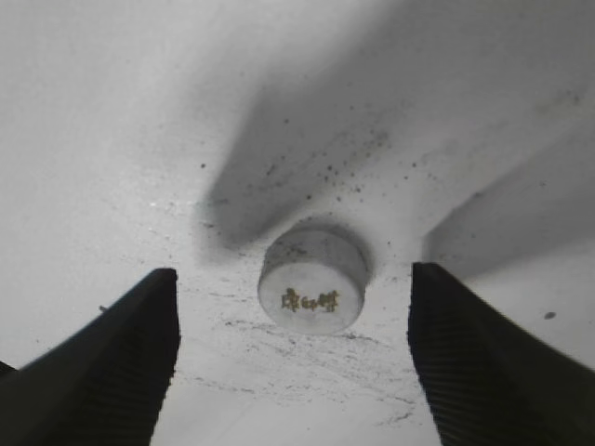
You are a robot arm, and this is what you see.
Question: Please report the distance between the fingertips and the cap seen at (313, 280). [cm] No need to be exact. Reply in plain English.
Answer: The gap between the jaw tips and the cap seen at (313, 280) is about 1 cm.

